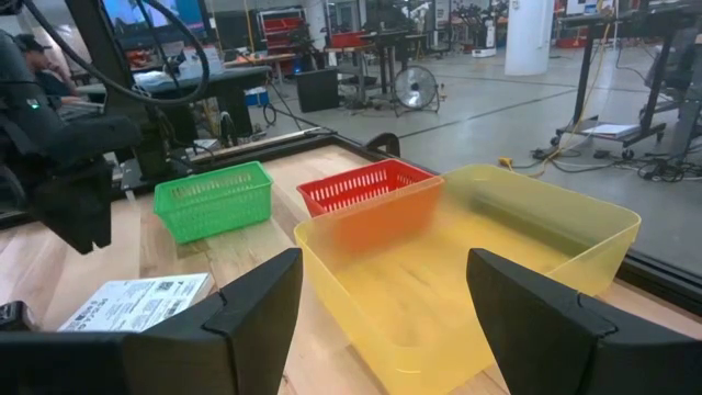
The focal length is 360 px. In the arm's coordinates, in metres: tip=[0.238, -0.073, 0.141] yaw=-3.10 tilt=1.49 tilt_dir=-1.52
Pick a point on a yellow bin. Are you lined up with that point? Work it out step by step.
Yellow bin: at (411, 280)
Spot straight below the gripper: below the picture
Offset right in the picture: about 0.036 m
Offset up in the picture: about 0.197 m
Picture right, in the arm's axes = (cos(yaw), sin(yaw)) = (cos(-3.10), sin(-3.10)) = (-0.999, -0.042)
Picture up, in the arm's axes = (-sin(yaw), cos(yaw)) = (0.042, -0.999)
Move = offset right * picture right + offset up * picture up = 0.036 * (-0.999, -0.042) + 0.197 * (0.042, -0.999) = (-0.028, -0.198) m
Goal = tip + move = (0.238, -0.073) + (-0.028, -0.198) = (0.210, -0.271) m
Length of the move = sqrt((-0.028)^2 + (-0.198)^2) = 0.200 m
Lined up (within 0.02 m)? 0.200 >= 0.02, so no
